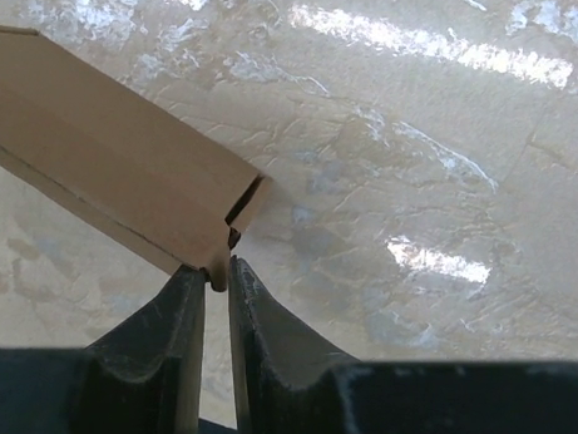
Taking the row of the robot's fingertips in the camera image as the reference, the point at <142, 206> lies above it.
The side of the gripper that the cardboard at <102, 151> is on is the left.
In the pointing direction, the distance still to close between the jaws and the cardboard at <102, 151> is 3.2 cm.
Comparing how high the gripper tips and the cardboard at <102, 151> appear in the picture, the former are lower.
